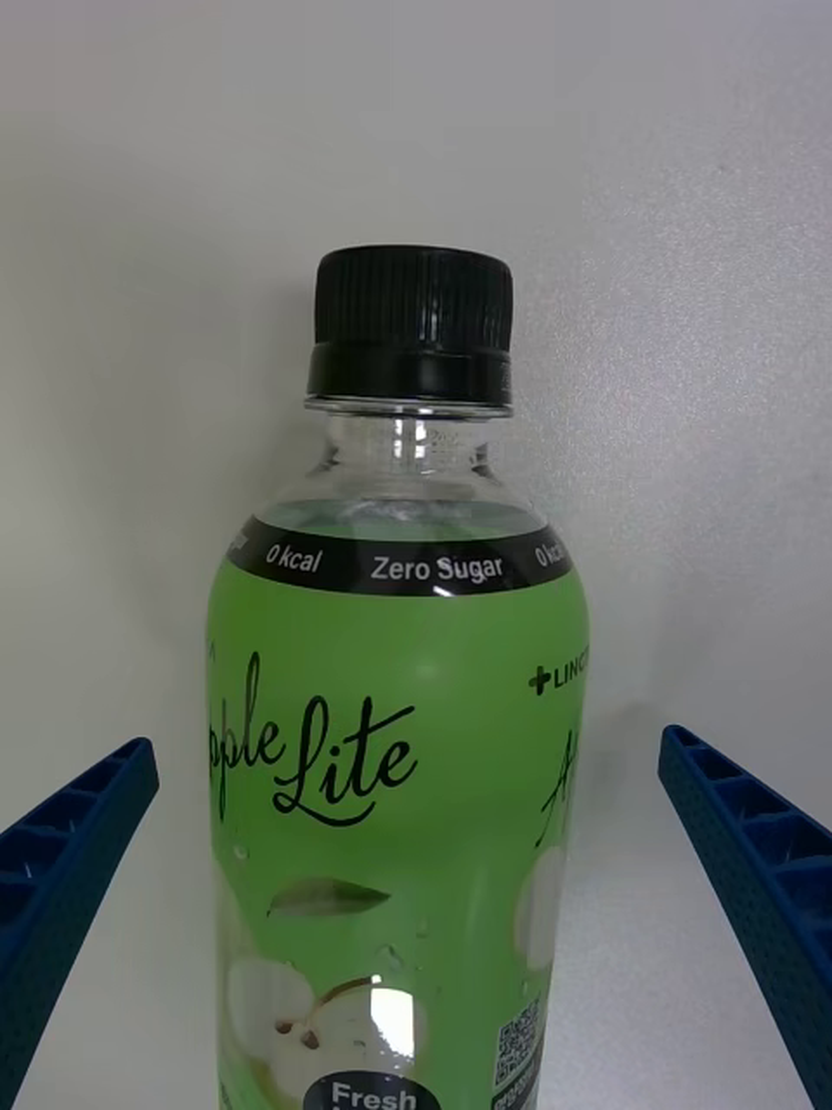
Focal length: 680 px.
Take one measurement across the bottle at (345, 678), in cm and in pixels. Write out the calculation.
True size ≈ 5.5 cm
Opposite edges: (208, 678), (583, 678)
Size in pixels = 583 - 208 = 375 px
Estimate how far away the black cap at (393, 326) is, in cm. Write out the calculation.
True size ≈ 2.9 cm
Opposite edges: (315, 323), (511, 332)
Size in pixels = √((511 - 315)² + (332 - 323)²) = 196 px
Depth = focal length · true size / size in pixels = 680 · 2.9 / 196 = 10.1 cm
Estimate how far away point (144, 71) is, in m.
0.129
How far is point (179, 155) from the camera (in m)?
0.132
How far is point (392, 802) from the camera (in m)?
0.089
